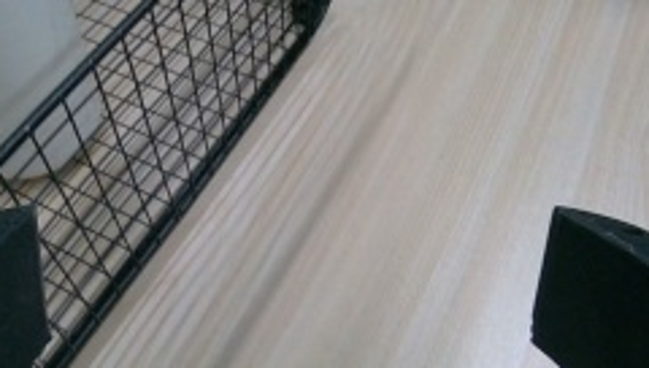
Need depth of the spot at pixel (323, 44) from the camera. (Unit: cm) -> 31.3 centimetres.
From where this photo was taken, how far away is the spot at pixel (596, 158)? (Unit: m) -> I'd estimate 0.281 metres.
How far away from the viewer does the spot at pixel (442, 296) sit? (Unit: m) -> Roughly 0.236 metres.
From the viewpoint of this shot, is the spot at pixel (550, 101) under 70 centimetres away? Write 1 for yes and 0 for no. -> 1
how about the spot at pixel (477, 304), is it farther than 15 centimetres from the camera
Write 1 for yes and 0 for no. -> 1
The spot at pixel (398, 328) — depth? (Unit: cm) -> It's 22.7 centimetres away.
